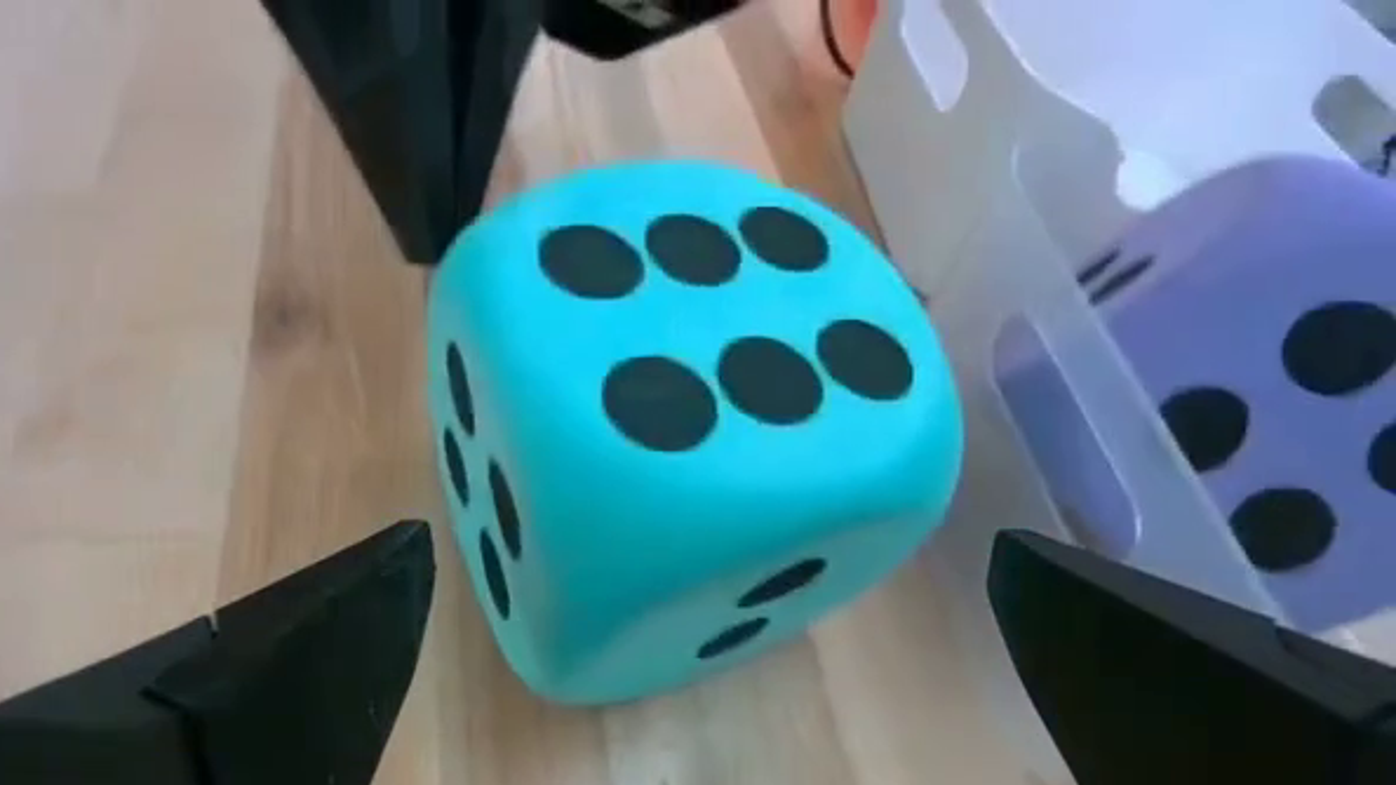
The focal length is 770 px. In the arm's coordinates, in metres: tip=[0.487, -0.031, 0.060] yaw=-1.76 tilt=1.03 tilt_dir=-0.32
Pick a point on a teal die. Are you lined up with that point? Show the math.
Teal die: at (680, 424)
Going straight down, the gripper lands at: (719, 556)
Error right in the image ~ -0.009 m
Error up in the image ~ 0.011 m
Image right, in the arm's axes = (cos(yaw), sin(yaw)) = (cos(-1.76), sin(-1.76)) = (-0.188, -0.982)
Image up, in the arm's axes = (-sin(yaw), cos(yaw)) = (0.982, -0.188)
Move = error right * image right + error up * image up = -0.009 * (-0.188, -0.982) + 0.011 * (0.982, -0.188) = (0.012, 0.007) m
Goal = tip + move = (0.487, -0.031) + (0.012, 0.007) = (0.499, -0.024) m
Length of the move = sqrt(0.012**2 + 0.007**2) = 0.014 m
Lined up (within 0.02 m)? 0.014 < 0.02, so yes
